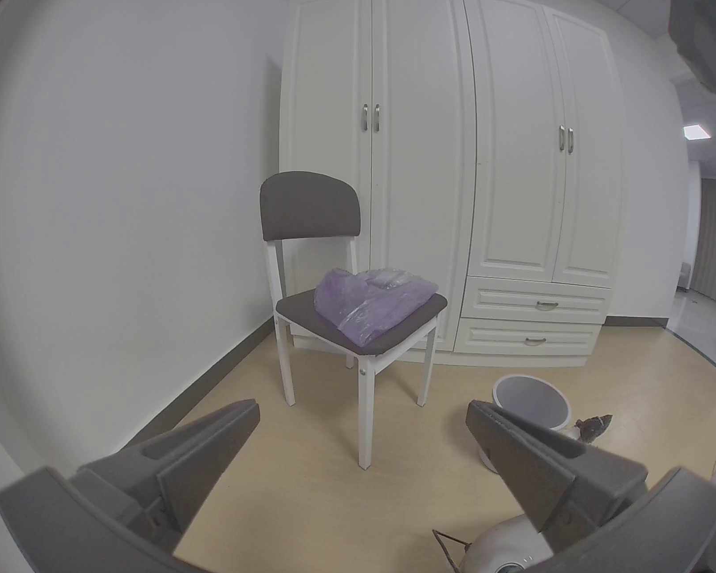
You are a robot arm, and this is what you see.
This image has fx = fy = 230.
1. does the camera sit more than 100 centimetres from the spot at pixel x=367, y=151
No
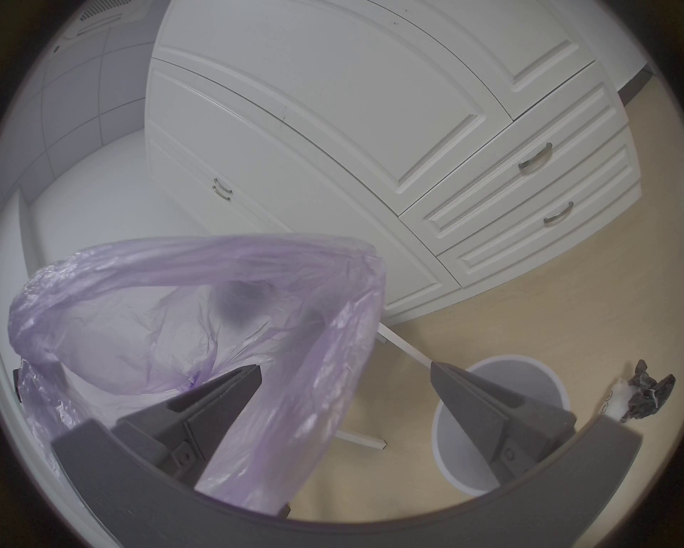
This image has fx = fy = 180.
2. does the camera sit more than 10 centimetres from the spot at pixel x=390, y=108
Yes
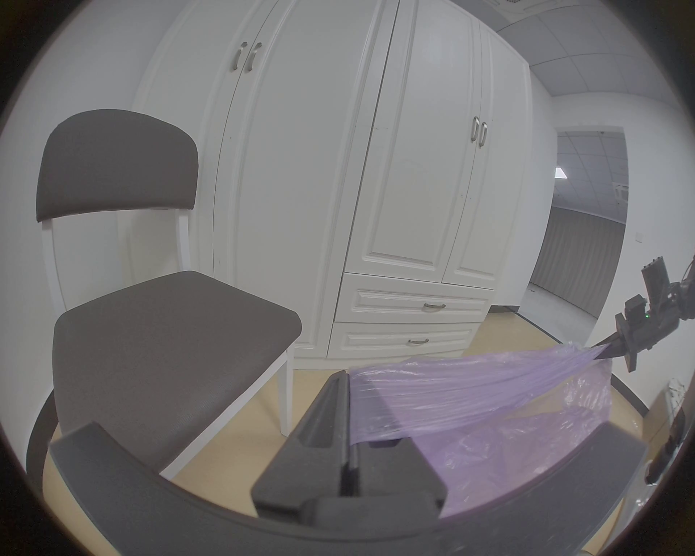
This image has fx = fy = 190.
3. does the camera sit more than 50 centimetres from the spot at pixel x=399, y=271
Yes
